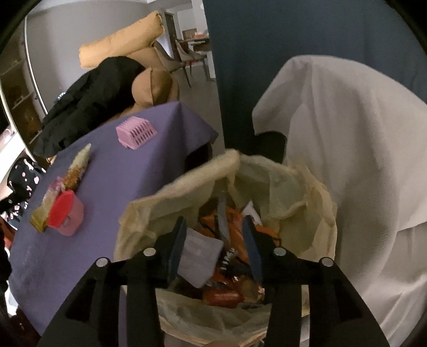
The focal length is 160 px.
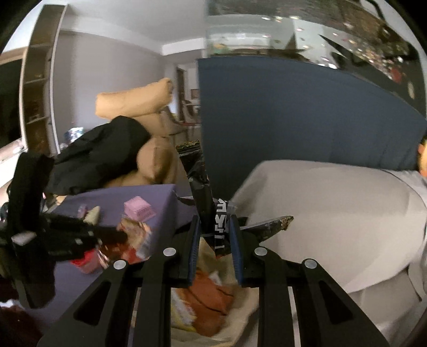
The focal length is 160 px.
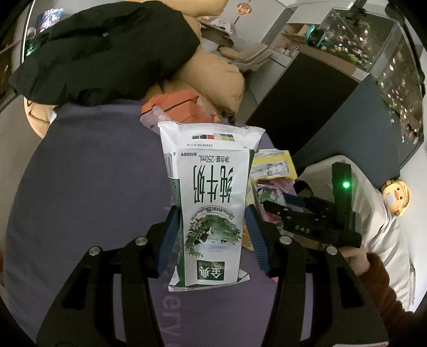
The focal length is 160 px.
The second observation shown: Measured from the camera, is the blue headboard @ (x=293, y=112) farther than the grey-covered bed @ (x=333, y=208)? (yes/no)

Yes.

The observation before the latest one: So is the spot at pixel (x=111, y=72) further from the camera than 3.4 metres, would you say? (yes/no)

No.

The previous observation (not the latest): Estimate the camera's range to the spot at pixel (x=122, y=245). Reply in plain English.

The depth at the spot at pixel (x=122, y=245) is 0.172 metres.

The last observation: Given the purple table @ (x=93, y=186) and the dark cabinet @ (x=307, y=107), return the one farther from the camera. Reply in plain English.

Of the purple table @ (x=93, y=186) and the dark cabinet @ (x=307, y=107), the camera is farther from the dark cabinet.

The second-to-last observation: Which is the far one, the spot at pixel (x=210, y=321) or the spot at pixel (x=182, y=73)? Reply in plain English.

Between the spot at pixel (x=210, y=321) and the spot at pixel (x=182, y=73), the object deeper in the scene is the spot at pixel (x=182, y=73).

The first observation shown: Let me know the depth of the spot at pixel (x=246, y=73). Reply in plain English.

Relative to the camera, the spot at pixel (x=246, y=73) sits at a depth of 0.300 metres.

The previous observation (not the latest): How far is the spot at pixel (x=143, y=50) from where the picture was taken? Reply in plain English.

The depth at the spot at pixel (x=143, y=50) is 2.684 metres.

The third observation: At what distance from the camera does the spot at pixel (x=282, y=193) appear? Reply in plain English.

Seen from the camera, the spot at pixel (x=282, y=193) lies at a depth of 0.281 metres.

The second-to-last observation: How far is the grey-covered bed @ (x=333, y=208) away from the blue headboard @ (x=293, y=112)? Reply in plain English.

The real-world distance between the grey-covered bed @ (x=333, y=208) and the blue headboard @ (x=293, y=112) is approximately 0.265 metres.

